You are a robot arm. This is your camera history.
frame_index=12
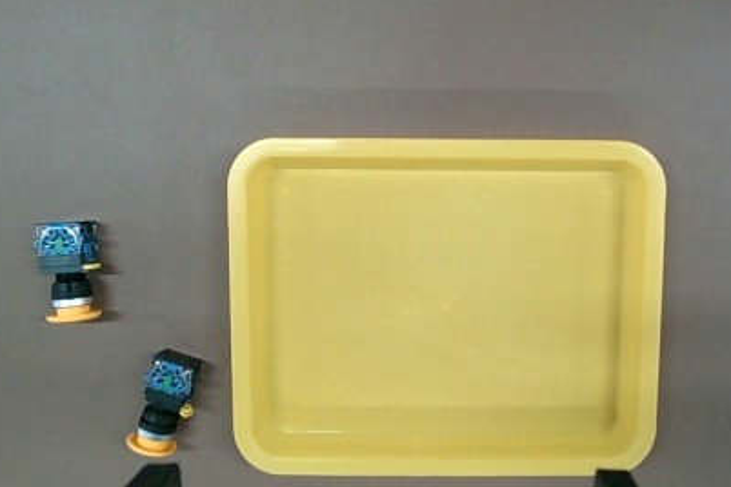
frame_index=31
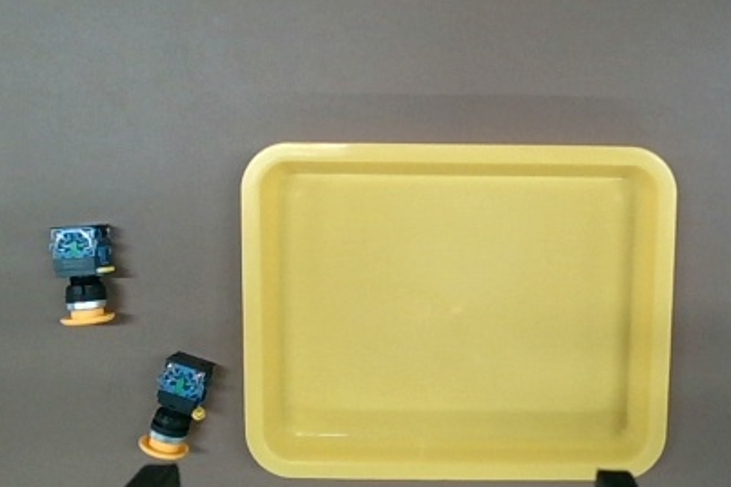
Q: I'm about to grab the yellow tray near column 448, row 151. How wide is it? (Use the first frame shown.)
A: 0.336m wide.
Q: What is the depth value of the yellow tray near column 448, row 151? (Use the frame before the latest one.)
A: Maybe 0.538m.
